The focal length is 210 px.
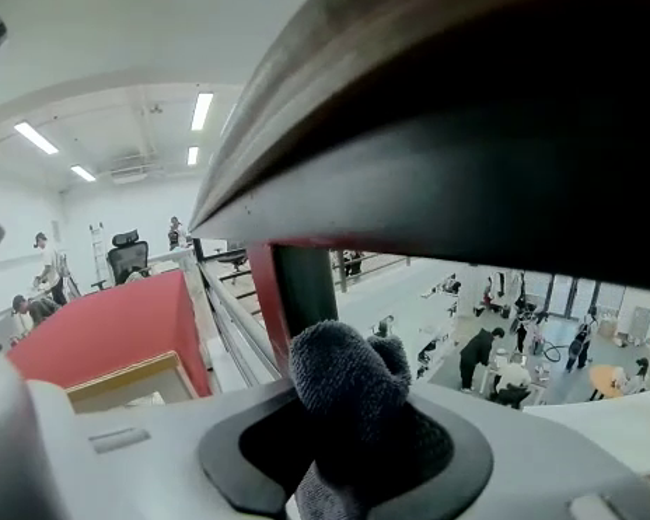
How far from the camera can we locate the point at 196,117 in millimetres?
2621

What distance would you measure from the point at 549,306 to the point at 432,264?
516.0cm

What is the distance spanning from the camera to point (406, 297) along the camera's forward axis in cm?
233.4

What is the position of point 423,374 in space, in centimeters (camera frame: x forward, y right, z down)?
(315.6, 171.2, 203.0)

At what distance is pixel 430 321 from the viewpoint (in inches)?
130.22

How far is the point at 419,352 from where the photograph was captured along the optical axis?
3031 mm

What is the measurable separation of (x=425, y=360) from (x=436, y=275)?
1.60 m

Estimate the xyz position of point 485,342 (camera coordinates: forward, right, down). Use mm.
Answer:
(2628, 2522, 1294)

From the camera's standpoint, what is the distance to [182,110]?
3.10 meters

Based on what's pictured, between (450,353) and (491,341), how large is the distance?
1387 mm

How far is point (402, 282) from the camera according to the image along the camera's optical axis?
87.55 inches

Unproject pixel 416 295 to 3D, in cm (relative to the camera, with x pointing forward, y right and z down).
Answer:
(246.5, 114.6, 43.4)

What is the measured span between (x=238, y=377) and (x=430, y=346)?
3.35 metres

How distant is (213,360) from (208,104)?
317.0 centimetres

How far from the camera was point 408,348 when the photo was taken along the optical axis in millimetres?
2854

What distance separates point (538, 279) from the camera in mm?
4204

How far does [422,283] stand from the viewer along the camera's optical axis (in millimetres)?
2514
